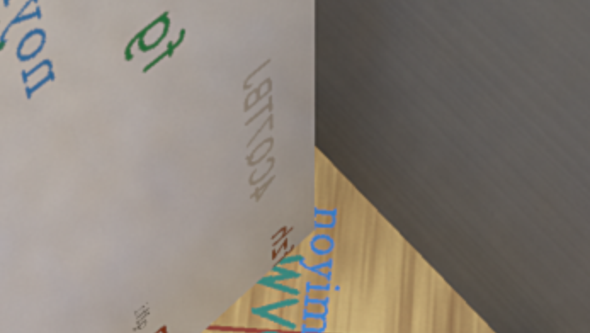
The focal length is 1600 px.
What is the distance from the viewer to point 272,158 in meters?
0.394

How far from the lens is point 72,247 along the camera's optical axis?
34.3 centimetres

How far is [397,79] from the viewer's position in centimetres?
39.1

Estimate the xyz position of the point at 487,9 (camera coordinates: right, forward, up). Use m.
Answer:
(0.041, 0.337, 0.033)

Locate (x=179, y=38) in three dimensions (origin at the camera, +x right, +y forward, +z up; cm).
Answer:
(-2.3, 32.7, 2.6)

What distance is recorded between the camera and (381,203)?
439 millimetres

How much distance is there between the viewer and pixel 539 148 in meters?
0.350

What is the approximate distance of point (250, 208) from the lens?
15.76 inches

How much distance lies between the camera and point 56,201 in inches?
12.91

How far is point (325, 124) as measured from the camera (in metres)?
0.443

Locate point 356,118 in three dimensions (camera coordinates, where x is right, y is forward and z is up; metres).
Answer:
(0.016, 0.423, 0.013)

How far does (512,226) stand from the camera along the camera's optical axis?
381 millimetres
